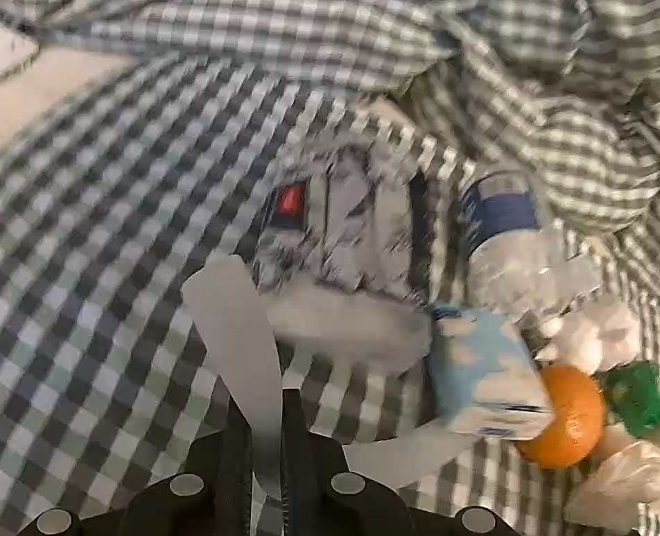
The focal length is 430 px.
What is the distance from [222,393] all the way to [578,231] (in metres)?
0.337

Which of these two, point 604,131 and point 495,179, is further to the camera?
point 604,131

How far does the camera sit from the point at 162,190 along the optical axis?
0.702 ft

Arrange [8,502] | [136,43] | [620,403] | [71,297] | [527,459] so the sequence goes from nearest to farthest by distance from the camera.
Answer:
1. [8,502]
2. [71,297]
3. [527,459]
4. [620,403]
5. [136,43]

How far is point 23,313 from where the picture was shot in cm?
14.5

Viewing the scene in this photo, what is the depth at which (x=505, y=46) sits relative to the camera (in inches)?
11.49

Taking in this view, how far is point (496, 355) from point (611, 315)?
0.107 meters

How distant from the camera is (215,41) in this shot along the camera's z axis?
0.271 m

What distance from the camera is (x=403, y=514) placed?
0.064m

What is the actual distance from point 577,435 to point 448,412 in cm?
8.0

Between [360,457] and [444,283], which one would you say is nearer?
[360,457]

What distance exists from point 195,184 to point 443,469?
0.194m

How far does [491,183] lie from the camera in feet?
0.821

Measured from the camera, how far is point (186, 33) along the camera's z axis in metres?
0.265

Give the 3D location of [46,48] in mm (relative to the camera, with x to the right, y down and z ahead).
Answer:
(-224, -190, 264)

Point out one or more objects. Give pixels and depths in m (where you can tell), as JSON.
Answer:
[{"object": "blue tissue pack", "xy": [479, 374], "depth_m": 0.175}, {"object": "water bottle", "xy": [512, 243]}, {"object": "patterned pouch", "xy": [333, 221]}, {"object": "orange", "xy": [566, 415], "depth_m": 0.181}, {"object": "long white strip", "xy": [235, 324], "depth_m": 0.107}]

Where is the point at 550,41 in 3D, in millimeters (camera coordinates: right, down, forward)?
(180, -177, 270)

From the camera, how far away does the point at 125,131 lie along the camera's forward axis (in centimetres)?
22.2
